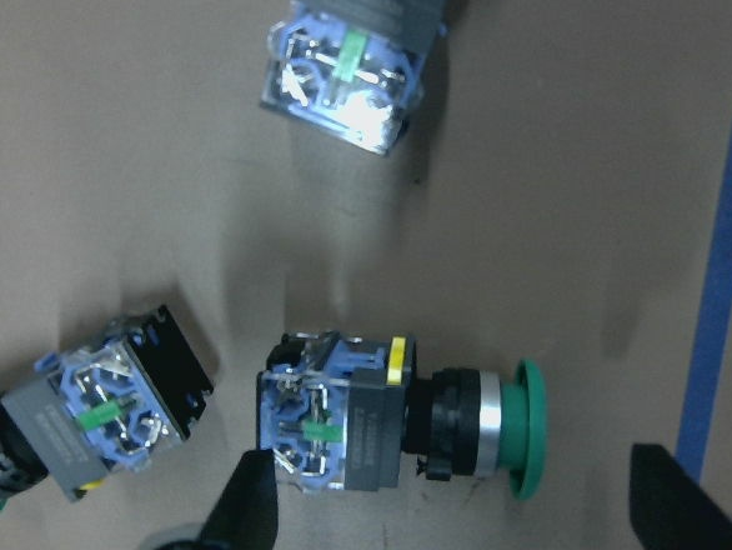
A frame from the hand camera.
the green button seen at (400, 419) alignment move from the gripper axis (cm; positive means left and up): (1.3, 1.3)
